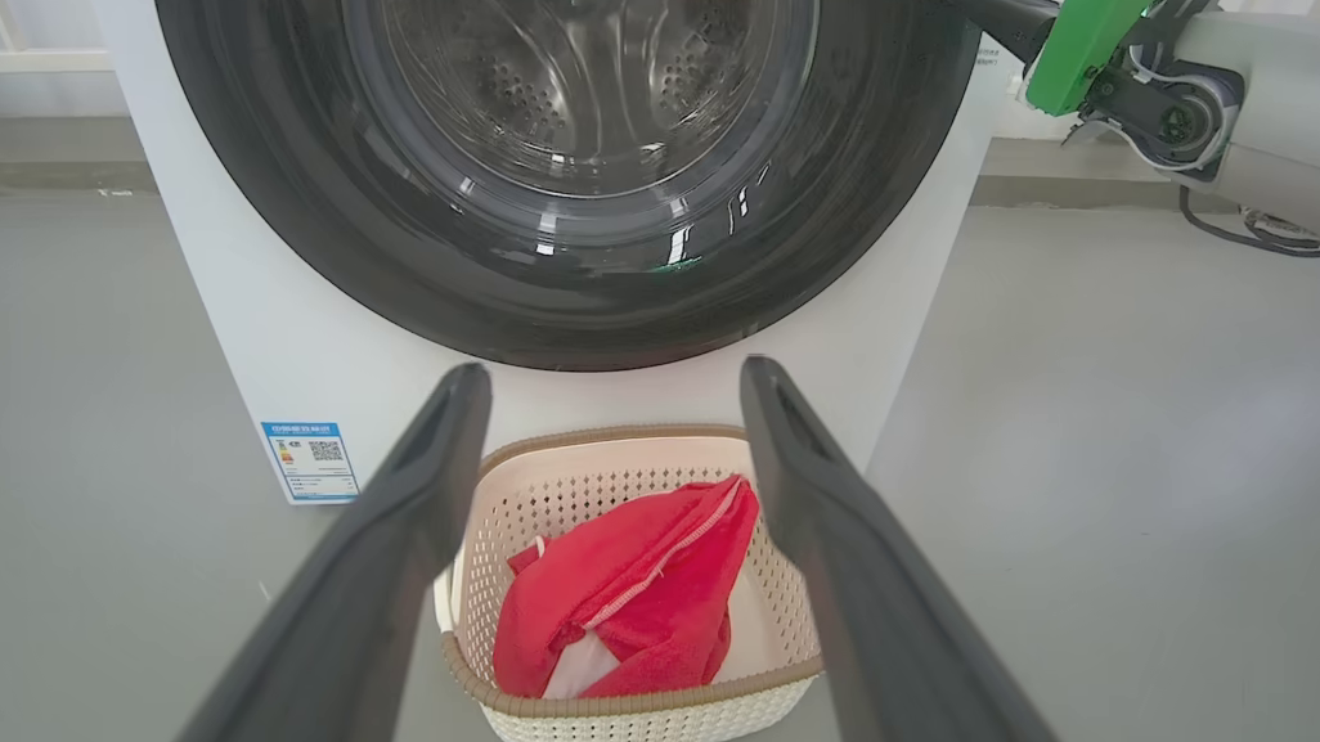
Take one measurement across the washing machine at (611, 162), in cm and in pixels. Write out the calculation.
True size ≈ 59.9 cm
Edge pixels: (149, 162), (978, 162)
Size in the image = 978 - 149 = 829 px
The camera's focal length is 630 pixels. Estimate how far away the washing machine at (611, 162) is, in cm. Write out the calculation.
Depth = focal length × true size / size in the image = 630 × 59.9 / 829 = 45.5 cm
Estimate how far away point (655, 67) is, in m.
0.45
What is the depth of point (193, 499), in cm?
67.4
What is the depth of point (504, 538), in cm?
58.4
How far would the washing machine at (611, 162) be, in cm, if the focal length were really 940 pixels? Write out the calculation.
Depth = focal length × true size / size in the image = 940 × 59.9 / 829 = 67.9 cm
